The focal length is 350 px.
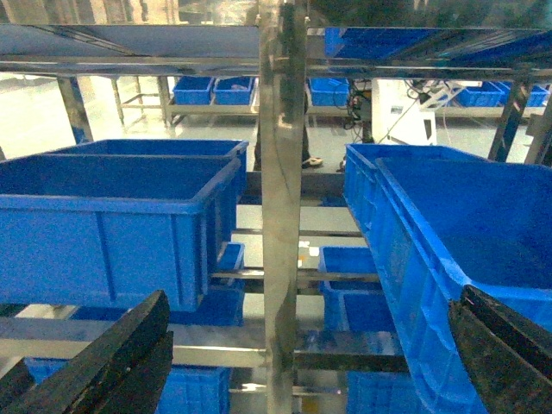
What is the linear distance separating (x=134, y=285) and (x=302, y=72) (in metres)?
0.38

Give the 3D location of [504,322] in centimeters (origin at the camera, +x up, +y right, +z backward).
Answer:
(-2.5, 5.1, -8.1)

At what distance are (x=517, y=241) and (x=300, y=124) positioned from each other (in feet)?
2.05

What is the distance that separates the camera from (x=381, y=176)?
2.086 ft

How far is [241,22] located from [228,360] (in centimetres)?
39.9

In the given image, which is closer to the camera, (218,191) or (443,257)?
(443,257)

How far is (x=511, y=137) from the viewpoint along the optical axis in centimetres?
101.5

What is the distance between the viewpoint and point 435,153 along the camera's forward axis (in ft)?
3.56

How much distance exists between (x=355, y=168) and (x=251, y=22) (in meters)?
0.66

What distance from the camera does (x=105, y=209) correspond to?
0.45m

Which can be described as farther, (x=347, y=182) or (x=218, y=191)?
(x=347, y=182)

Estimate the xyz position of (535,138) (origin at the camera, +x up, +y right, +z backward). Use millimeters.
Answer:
(227, 731, -1014)

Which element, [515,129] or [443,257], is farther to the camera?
[515,129]

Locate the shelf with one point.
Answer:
[281,172]

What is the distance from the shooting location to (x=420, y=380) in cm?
37.5

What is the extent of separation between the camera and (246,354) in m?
0.46

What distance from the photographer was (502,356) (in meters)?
0.08

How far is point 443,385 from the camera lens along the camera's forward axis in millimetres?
340
